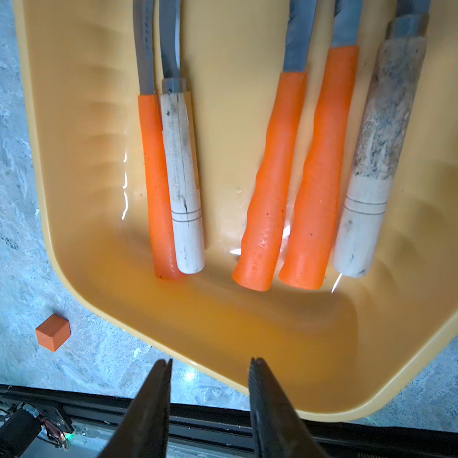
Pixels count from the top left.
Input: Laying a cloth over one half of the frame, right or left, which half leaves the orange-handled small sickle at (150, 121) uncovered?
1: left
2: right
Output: 2
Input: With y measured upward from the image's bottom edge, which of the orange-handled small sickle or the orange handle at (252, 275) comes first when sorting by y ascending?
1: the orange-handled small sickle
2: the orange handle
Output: 2
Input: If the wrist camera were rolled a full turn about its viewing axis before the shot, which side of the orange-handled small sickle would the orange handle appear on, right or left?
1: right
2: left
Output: 1
